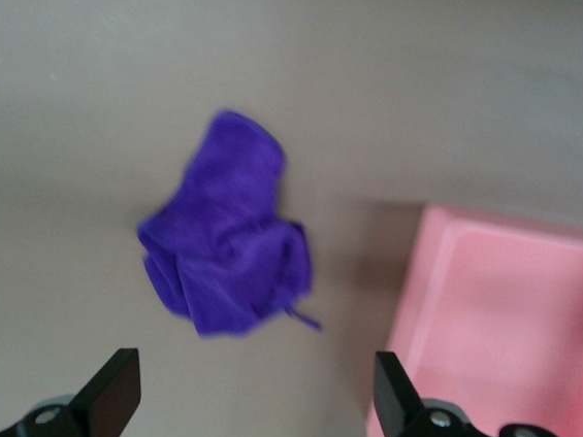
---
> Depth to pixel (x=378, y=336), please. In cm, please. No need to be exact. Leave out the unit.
46
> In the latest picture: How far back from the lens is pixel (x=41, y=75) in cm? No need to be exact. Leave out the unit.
40
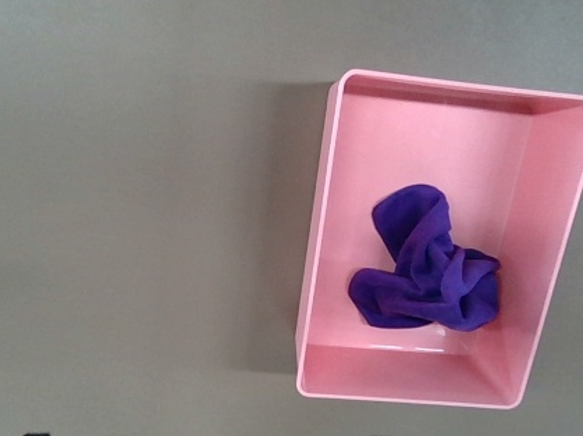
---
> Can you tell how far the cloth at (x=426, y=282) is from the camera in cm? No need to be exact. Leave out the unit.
55
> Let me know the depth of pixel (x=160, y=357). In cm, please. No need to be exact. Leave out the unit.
62
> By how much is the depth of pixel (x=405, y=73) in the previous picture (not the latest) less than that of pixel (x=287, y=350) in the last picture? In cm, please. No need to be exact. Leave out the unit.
26
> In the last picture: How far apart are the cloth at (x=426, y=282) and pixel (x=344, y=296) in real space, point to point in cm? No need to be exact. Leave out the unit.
11
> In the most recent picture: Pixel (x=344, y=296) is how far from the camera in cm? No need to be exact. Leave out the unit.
63
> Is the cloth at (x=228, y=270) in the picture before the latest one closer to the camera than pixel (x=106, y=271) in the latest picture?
yes
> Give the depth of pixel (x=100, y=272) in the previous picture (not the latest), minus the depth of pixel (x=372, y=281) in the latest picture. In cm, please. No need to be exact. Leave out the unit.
-14
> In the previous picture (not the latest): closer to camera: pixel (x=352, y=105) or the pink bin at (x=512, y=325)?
pixel (x=352, y=105)
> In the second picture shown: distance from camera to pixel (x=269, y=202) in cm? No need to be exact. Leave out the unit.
59
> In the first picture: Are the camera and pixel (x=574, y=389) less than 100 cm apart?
yes
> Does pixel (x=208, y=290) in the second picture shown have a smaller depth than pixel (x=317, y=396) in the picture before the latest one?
no
